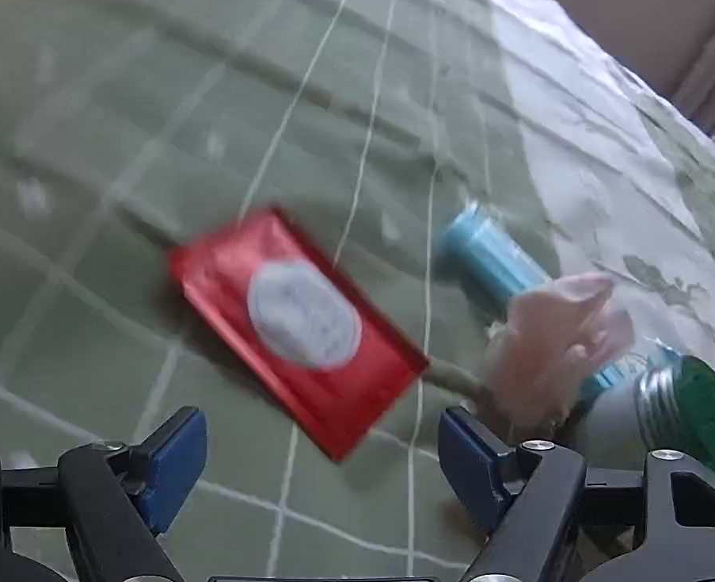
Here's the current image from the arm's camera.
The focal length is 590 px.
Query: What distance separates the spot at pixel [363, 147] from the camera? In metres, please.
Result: Close to 0.356 m.
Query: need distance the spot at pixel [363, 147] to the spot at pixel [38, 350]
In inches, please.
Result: Close to 9.4 in.
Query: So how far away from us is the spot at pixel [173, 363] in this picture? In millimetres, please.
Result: About 200 mm.
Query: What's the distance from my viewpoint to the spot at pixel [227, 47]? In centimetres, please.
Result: It's 36.3 cm away.
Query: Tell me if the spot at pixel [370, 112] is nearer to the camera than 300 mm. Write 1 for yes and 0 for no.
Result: 0
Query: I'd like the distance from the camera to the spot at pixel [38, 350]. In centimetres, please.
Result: About 17.4 cm.
